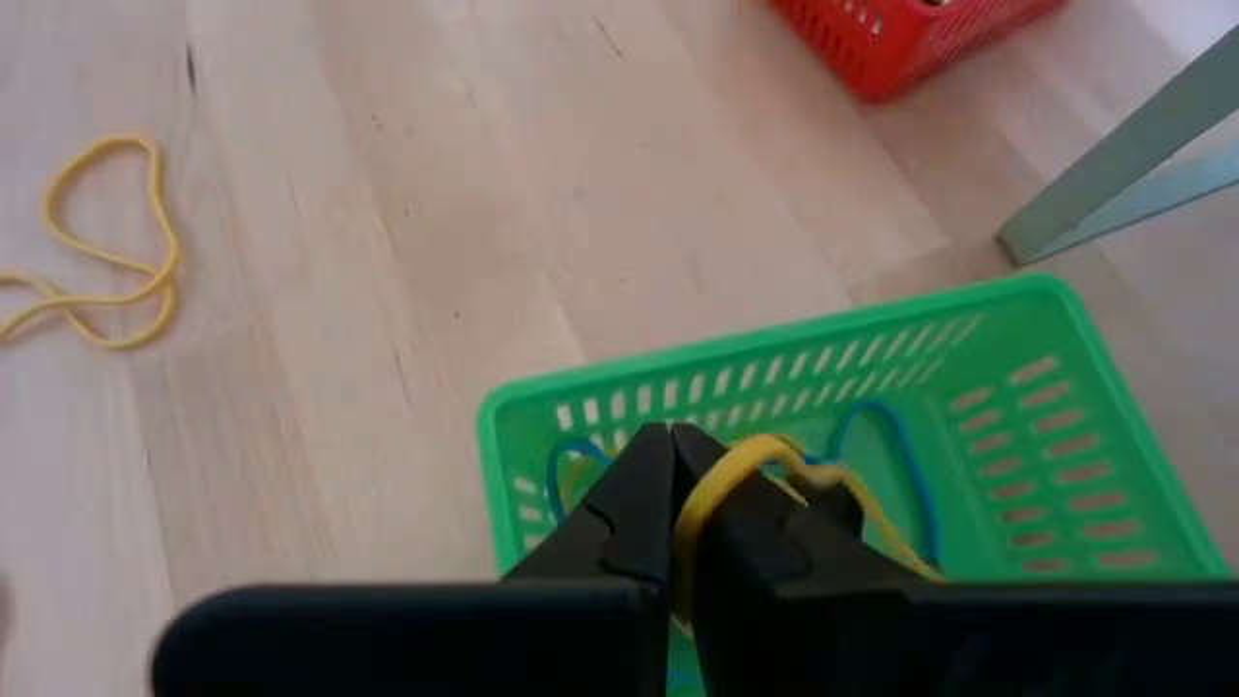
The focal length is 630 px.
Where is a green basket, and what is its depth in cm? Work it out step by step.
Position in the image: (579, 395)
Opposite edges: (477, 433), (1148, 426)
Apparent size = sqrt((1148 - 477)^2 + (433 - 426)^2) = 671 px
True size: about 15.7 cm
Depth = focal length * true size / apparent size = 630 * 15.7 / 671 = 14.7 cm
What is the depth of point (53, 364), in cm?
21.1
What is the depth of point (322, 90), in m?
0.26
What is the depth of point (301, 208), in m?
0.23
